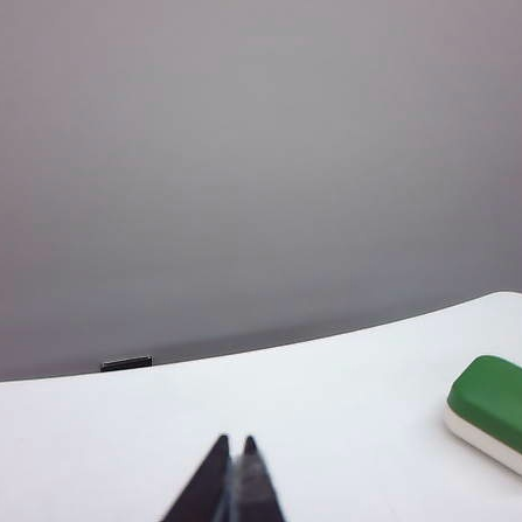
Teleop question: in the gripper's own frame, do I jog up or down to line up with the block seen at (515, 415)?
down
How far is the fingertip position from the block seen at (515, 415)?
roughly 41.9 centimeters
